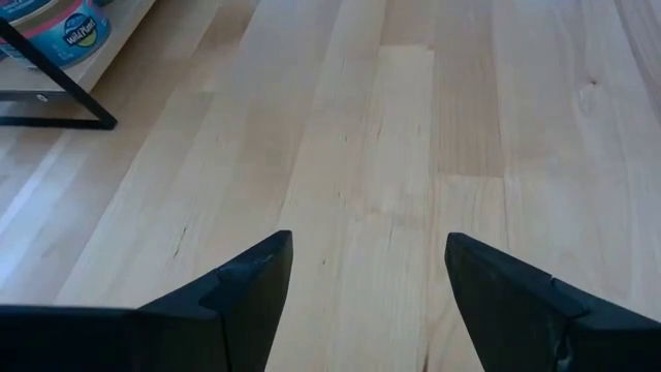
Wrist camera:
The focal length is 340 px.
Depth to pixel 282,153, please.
approximately 25.2 centimeters
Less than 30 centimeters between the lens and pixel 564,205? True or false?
true
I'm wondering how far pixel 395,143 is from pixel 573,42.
approximately 16.6 centimeters
